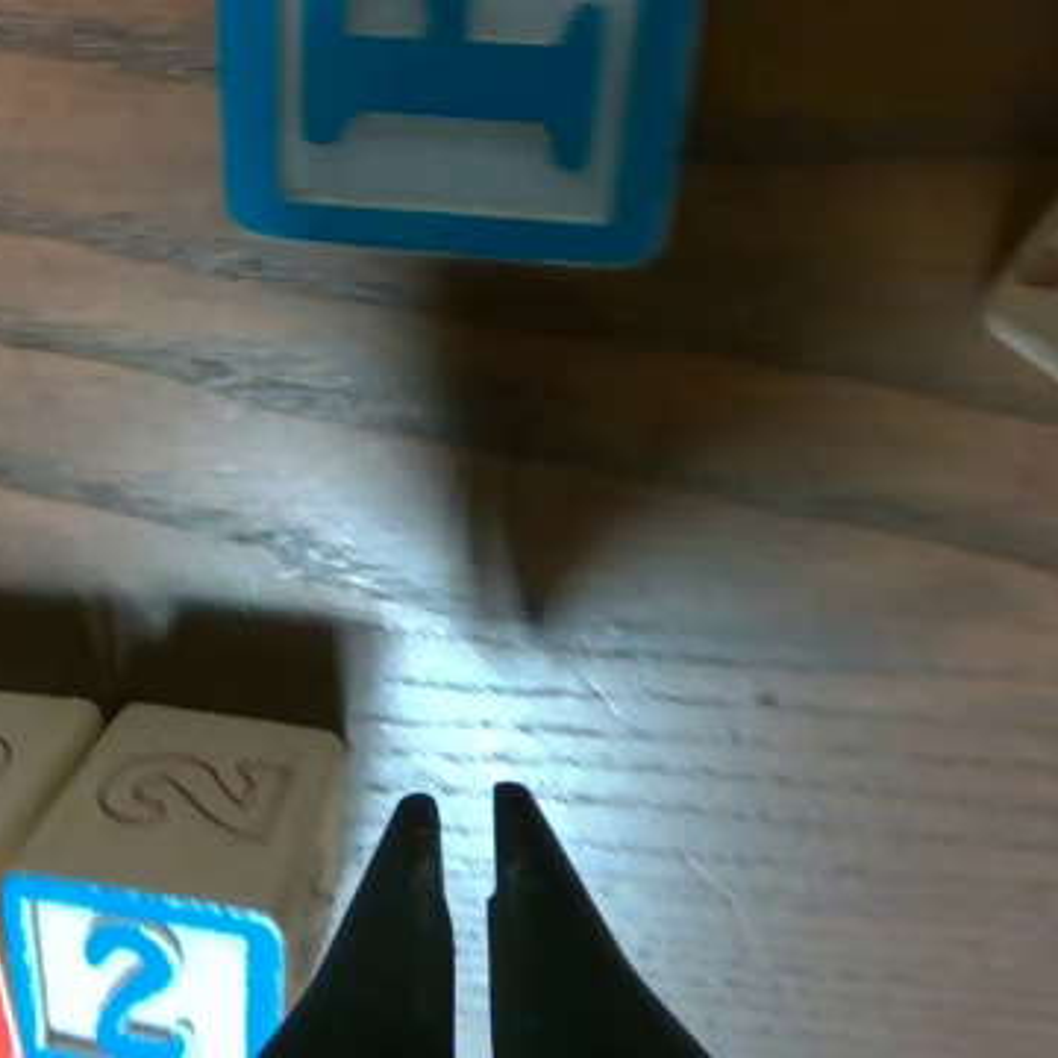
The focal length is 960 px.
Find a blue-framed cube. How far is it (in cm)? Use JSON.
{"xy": [445, 121], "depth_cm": 6.2}
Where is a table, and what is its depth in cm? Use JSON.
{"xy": [833, 739], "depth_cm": 11.2}
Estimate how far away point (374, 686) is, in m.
0.117
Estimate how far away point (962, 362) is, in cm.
9.3
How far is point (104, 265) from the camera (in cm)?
9.9
